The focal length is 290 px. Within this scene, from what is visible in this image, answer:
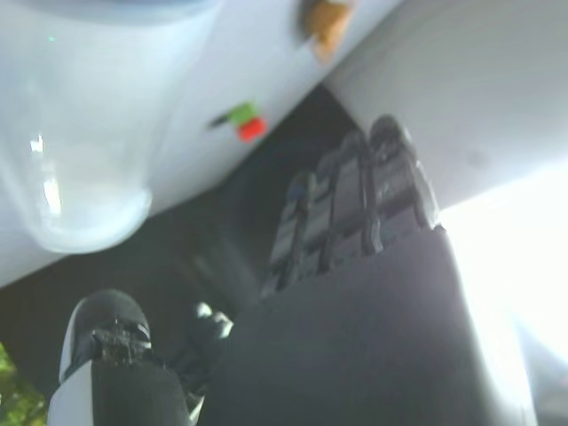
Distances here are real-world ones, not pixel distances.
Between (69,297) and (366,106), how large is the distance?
0.647m

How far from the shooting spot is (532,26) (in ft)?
1.104

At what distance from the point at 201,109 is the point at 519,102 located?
0.425 metres

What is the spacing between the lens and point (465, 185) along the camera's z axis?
0.500 meters

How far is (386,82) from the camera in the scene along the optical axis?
46.0 cm

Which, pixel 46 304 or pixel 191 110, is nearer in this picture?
pixel 191 110

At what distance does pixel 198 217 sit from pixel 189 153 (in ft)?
1.192

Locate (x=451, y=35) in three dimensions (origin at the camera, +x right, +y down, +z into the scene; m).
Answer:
(0.201, -0.249, 0.380)

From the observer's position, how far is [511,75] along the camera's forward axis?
15.08 inches

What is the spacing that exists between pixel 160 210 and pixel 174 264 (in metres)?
0.125

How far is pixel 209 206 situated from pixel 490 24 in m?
0.630

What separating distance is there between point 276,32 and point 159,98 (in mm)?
100

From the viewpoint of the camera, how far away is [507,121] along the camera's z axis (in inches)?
16.56

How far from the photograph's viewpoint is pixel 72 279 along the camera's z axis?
545mm

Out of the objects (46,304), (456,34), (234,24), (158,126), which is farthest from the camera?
(46,304)

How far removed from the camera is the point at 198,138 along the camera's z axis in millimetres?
346

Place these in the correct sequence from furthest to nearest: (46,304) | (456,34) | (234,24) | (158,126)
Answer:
1. (46,304)
2. (456,34)
3. (158,126)
4. (234,24)

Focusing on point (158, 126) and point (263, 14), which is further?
point (158, 126)

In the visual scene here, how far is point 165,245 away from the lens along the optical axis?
0.649 metres

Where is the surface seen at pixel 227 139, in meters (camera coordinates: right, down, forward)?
(-0.107, -0.119, 0.421)

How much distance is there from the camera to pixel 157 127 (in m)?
0.253

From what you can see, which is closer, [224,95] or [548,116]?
[224,95]

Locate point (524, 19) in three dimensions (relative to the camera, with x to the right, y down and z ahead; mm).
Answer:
(269, -243, 336)
